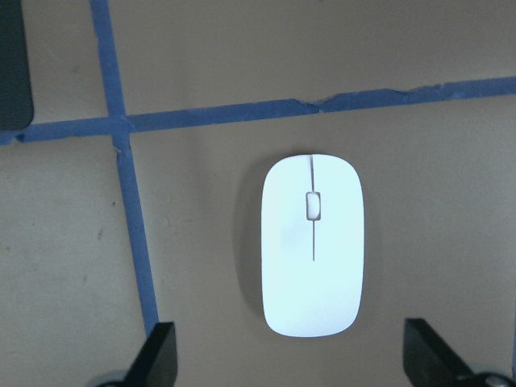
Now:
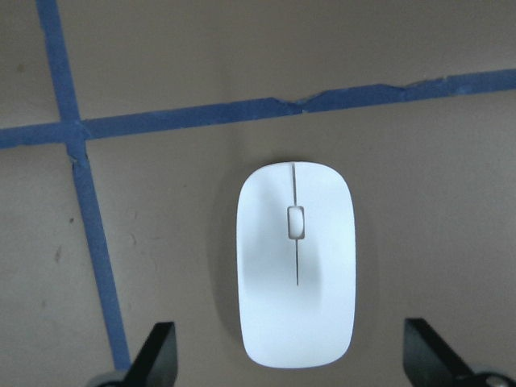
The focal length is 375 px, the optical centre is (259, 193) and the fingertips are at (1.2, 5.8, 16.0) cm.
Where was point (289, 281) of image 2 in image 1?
[305, 257]
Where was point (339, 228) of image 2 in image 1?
[351, 212]
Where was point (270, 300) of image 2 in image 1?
[289, 273]
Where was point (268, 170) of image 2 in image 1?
[290, 161]
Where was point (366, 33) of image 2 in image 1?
[376, 44]
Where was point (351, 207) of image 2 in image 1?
[361, 194]
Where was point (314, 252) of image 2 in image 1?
[328, 232]
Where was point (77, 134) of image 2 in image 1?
[123, 127]
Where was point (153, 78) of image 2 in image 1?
[191, 80]
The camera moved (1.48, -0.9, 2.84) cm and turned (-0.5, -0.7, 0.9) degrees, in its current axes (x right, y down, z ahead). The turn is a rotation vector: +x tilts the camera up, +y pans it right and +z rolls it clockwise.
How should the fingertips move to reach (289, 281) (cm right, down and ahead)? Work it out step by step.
In image 1: (305, 257)
Lens distortion: small
Without the rotation = (305, 257) rotated by (0.5, 0.7, -0.9) degrees = (311, 253)
Shift in y = 253 - 281 = -28 px
Pixels from centre = 253 - 193 = 60 px
Depth = (focal length × move down - pixels from centre × move ahead) / shift = (375 × (-0.9) - 60 × 2.84) / (-28) = (-337.5 - 170.4) / (-28) = -507.9 / (-28) = 18.1 cm
Right of the camera = (x - centre x) × depth / focal length = (289 - 259) × 18.1 / 375 = 1.4 cm
Down from the camera = (y - centre y) × depth / focal length = (281 - 193) × 18.1 / 375 = 4.2 cm
Offset = (right, down, depth) - fingertips = (1.4, 4.2, 18.1) - (1.2, 5.8, 16.0) = (0.2, -1.6, 2.1) cm
Between the fingers? no
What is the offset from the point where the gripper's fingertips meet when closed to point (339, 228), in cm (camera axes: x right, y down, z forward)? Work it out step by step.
In image 1: (351, 212)
Lens distortion: small
Without the rotation = (351, 212) rotated by (0.5, 0.7, -0.9) degrees = (356, 207)
Shift in y = 207 - 228 = -21 px
Pixels from centre = 207 - 193 = 14 px
Depth = (focal length × move down - pixels from centre × move ahead) / shift = (375 × (-0.9) - 14 × 2.84) / (-21) = (-337.5 - 39.76) / (-21) = -377.26 / (-21) = 18.0 cm
Right of the camera = (x - centre x) × depth / focal length = (339 - 259) × 18.0 / 375 = 3.8 cm
Down from the camera = (y - centre y) × depth / focal length = (228 - 193) × 18.0 / 375 = 1.7 cm
Offset = (right, down, depth) - fingertips = (3.8, 1.7, 18.0) - (1.2, 5.8, 16.0) = (2.6, -4.1, 2.0) cm
Between the fingers? no
